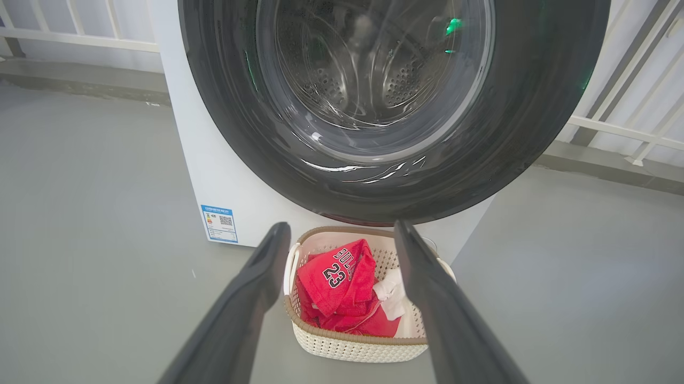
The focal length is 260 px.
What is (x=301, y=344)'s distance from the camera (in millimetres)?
463

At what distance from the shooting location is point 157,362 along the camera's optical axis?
45.0 cm

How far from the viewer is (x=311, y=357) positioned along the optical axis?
48.4 cm

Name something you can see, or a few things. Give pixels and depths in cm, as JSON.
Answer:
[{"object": "basket", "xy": [352, 346], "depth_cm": 40.0}, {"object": "blue label", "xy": [219, 224], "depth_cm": 61.5}]

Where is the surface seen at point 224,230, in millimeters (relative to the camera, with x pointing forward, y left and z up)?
(628, 278, -108)

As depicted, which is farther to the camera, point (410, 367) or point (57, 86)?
point (57, 86)

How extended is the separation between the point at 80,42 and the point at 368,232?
64.88 inches

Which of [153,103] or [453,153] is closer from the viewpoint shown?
[453,153]

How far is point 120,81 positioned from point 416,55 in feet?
4.60

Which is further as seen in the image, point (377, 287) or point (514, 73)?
point (377, 287)

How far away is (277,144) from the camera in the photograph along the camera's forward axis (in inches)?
17.28

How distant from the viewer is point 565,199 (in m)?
1.05

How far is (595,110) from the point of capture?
1.24 meters

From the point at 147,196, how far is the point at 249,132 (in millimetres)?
572

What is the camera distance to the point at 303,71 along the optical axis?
44.1 cm

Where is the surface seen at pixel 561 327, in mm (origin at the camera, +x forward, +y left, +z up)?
(588, -518, -331)

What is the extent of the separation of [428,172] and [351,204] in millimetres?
137

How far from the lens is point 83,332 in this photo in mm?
470
